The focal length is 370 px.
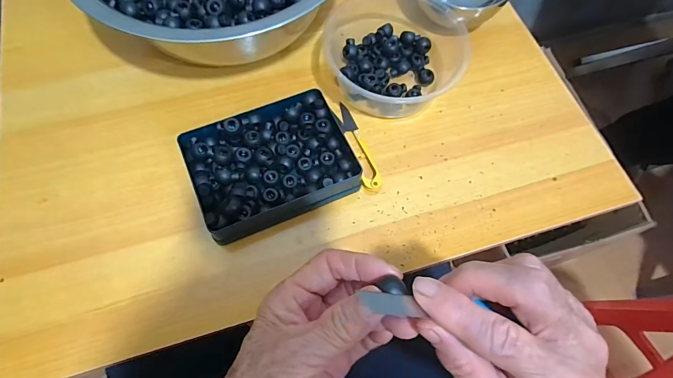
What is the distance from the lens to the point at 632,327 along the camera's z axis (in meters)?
0.681

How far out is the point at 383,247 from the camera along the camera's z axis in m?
0.340

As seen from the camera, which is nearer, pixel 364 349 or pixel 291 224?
pixel 364 349

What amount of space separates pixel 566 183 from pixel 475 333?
273 mm

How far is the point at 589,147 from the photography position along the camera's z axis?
393 mm

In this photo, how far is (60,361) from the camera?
28.9cm

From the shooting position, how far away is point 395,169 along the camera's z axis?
375 millimetres

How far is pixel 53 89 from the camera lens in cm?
39.9

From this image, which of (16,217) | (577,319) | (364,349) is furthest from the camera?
(16,217)

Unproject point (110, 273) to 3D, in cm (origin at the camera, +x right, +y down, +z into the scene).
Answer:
(-19.8, 7.4, 32.1)

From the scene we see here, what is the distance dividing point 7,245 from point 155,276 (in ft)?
0.461

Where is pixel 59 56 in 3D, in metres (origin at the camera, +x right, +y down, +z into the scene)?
(-0.308, -0.147, 0.415)

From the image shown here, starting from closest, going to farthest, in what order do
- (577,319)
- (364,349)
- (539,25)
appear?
(577,319), (364,349), (539,25)

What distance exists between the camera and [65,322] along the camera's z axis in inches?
11.80

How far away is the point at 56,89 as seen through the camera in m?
0.400

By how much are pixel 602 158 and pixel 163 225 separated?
44.2cm

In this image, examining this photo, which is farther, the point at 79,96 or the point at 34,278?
the point at 79,96

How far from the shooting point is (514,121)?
40.7cm

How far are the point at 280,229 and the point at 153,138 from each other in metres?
0.162

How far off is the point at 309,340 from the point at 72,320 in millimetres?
234

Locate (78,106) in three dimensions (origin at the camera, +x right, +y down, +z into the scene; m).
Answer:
(-0.271, -0.086, 0.391)

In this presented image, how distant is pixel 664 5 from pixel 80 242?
5.051 feet

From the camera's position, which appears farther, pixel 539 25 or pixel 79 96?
pixel 539 25
